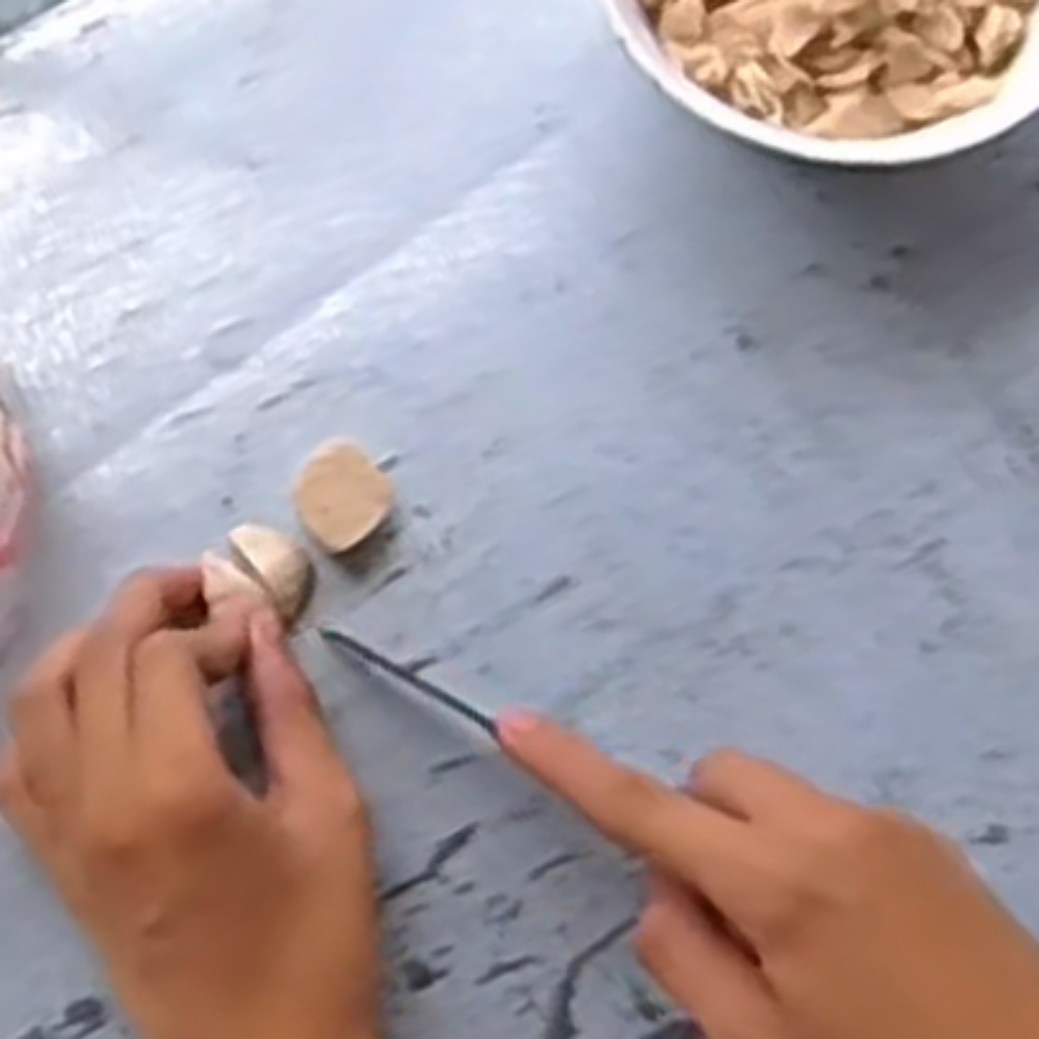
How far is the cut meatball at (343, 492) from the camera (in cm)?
54.3
